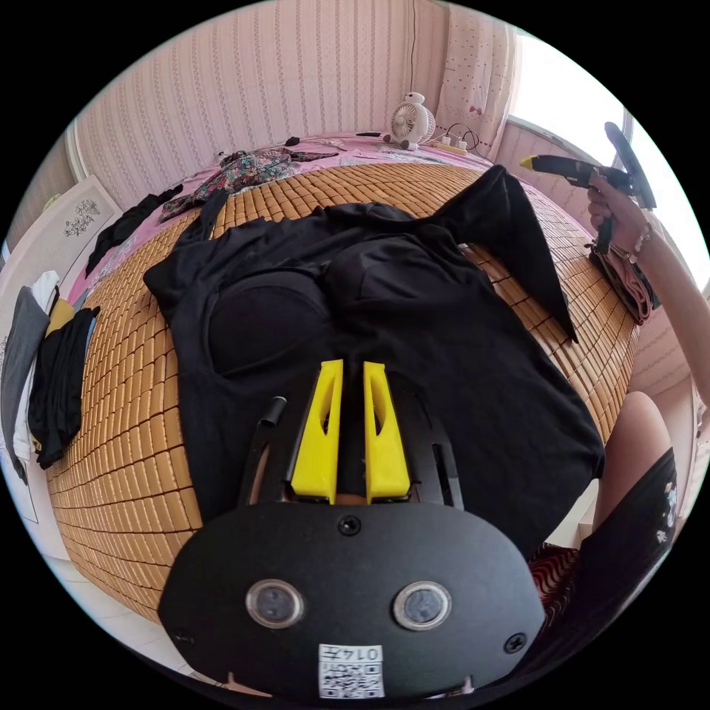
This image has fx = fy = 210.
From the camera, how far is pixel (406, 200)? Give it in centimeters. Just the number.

37.3

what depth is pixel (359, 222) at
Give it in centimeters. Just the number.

30.3

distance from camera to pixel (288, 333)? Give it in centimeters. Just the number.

20.2

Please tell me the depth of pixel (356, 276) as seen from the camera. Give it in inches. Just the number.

8.7

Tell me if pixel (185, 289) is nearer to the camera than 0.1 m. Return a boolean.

false

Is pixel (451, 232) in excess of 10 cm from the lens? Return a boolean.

true

